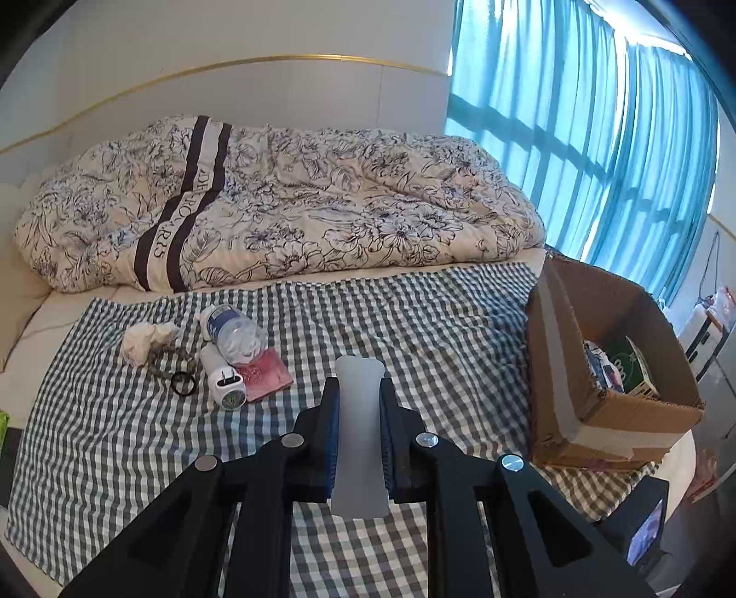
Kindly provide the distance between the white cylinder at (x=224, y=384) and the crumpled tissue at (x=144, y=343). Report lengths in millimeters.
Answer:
168
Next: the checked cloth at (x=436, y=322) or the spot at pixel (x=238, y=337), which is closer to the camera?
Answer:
spot at pixel (x=238, y=337)
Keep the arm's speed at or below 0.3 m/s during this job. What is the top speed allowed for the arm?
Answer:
The arm may move at up to 0.3 m/s.
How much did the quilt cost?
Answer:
Can't tell from the photo.
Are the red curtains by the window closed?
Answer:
The curtains are blue, not red, and they are drawn across the window.
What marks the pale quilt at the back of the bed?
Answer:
It has dark line-drawn flowers and leaves, with two dark stripes and lettering between them.
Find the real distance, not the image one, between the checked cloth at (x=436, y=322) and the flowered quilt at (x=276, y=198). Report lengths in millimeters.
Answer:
529
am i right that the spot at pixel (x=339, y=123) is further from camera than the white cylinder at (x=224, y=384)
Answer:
yep
